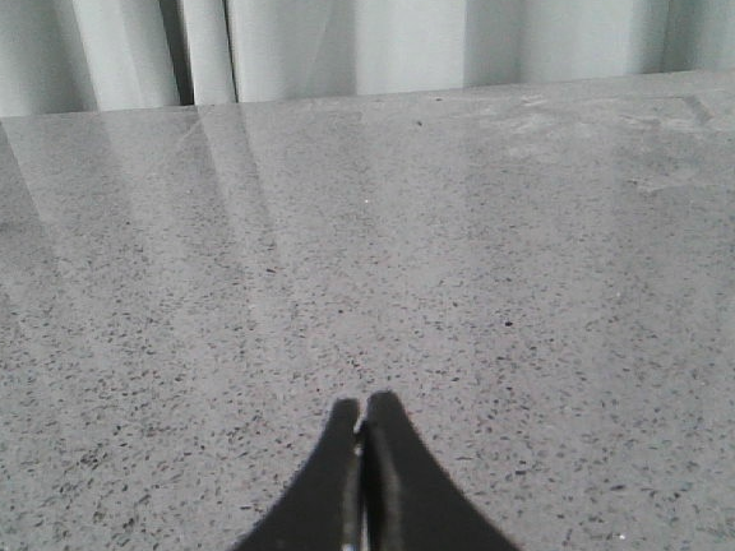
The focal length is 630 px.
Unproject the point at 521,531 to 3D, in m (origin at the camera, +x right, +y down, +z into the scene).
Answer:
(0.043, 0.072, 0.180)

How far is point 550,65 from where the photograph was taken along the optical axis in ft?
2.05

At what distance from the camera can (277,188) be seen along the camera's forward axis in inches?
16.79

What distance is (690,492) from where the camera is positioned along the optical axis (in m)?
0.19

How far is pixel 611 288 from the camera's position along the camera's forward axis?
0.29 metres

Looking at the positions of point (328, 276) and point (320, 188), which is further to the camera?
point (320, 188)

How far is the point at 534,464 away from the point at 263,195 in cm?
27.3

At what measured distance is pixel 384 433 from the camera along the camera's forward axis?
0.10 meters

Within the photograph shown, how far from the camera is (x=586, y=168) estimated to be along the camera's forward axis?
16.31 inches

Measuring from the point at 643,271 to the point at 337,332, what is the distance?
14.7 centimetres

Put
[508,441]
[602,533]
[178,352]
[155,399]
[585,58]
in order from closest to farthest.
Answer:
[602,533], [508,441], [155,399], [178,352], [585,58]

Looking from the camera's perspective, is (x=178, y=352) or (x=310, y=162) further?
(x=310, y=162)

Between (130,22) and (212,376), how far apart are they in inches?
18.93

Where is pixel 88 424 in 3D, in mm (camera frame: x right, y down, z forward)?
(-102, 55, 232)

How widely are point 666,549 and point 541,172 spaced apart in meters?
0.28

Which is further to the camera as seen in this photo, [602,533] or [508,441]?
[508,441]

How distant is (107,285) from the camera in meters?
0.32

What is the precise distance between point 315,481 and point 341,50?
23.33 inches

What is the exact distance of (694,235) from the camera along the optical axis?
1.064 feet

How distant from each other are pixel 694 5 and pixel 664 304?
461 mm

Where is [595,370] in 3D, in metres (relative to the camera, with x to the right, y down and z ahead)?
(0.085, 0.036, 0.237)

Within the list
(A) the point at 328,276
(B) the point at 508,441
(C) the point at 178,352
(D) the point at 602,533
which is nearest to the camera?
(D) the point at 602,533

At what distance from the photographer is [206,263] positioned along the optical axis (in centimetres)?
33.8
